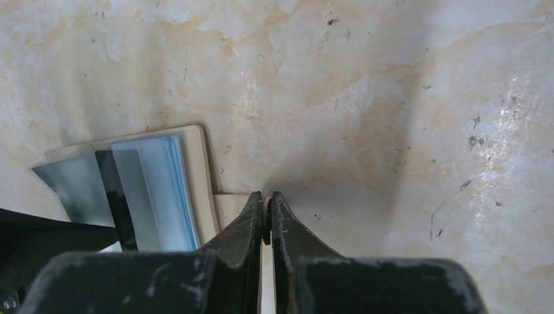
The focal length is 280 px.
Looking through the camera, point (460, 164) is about 11.1 cm away.
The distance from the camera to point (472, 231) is 11.5 cm.
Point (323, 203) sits 14.1 cm from the camera.
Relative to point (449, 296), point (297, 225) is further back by 6.7 cm.
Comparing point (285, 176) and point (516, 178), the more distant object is point (285, 176).
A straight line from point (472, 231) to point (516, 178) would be 2.7 cm long.
